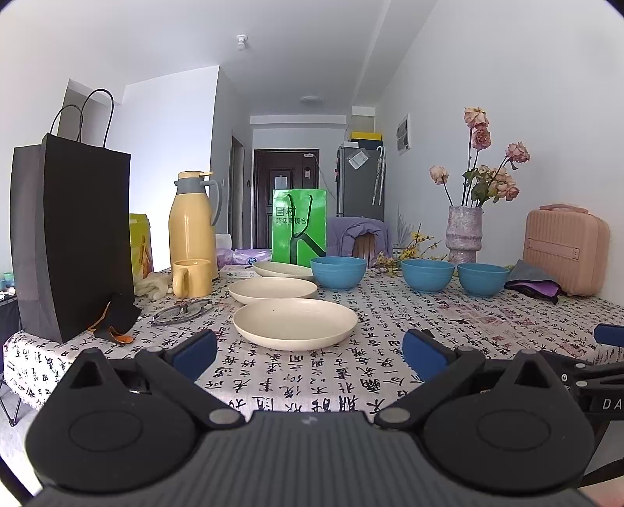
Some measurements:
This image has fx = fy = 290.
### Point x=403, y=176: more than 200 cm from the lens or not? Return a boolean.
True

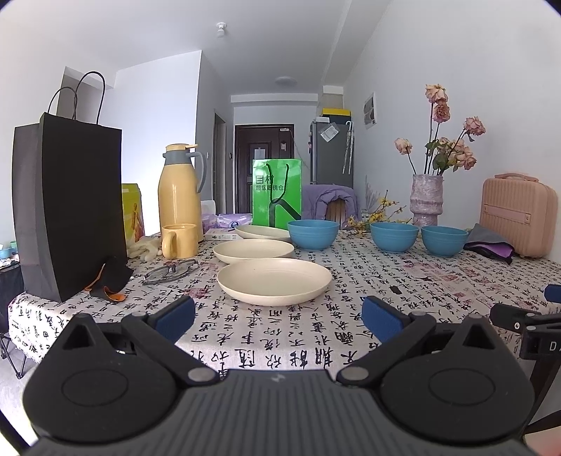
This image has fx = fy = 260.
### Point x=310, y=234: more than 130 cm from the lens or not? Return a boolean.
False

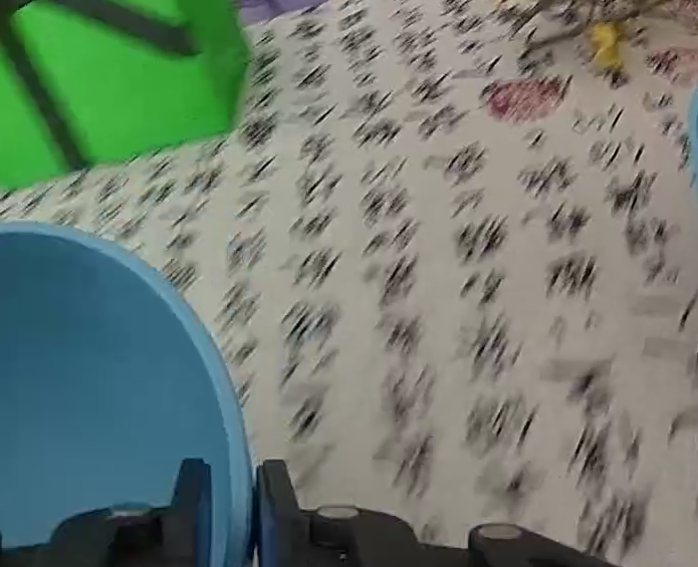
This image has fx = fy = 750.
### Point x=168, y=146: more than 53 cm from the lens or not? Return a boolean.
False

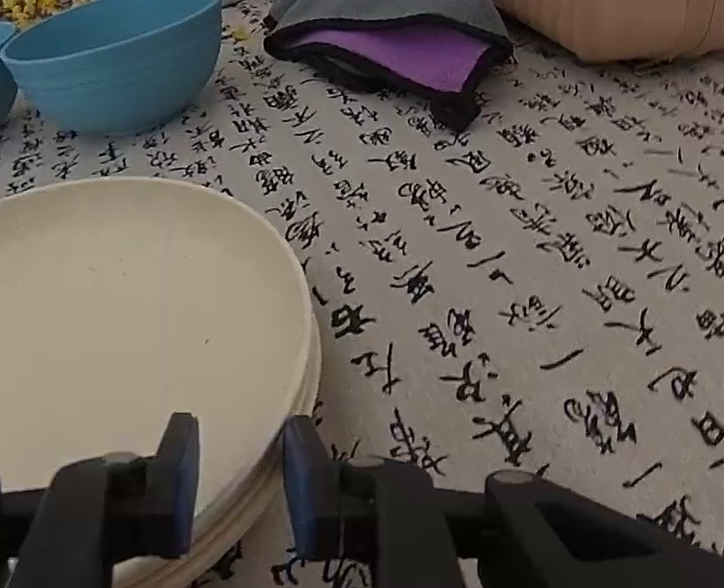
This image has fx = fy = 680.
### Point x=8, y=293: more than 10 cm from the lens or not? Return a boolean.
True

